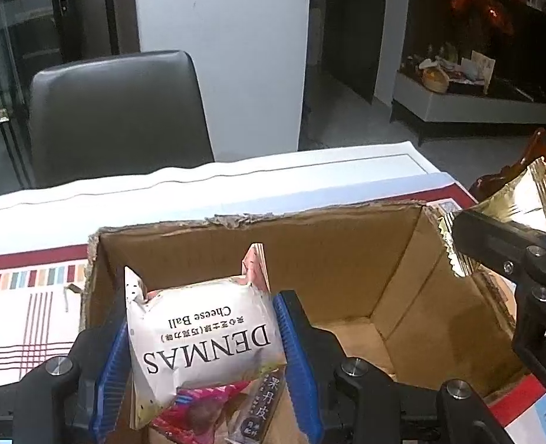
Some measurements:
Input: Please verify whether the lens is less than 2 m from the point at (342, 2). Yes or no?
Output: no
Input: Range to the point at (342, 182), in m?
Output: approximately 0.544 m
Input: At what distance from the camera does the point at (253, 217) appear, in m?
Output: approximately 0.224 m
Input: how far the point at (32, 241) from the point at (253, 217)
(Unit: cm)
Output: approximately 33.7 cm
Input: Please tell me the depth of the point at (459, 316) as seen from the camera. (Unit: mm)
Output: approximately 223 mm
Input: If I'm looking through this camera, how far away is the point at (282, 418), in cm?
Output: approximately 26.7 cm
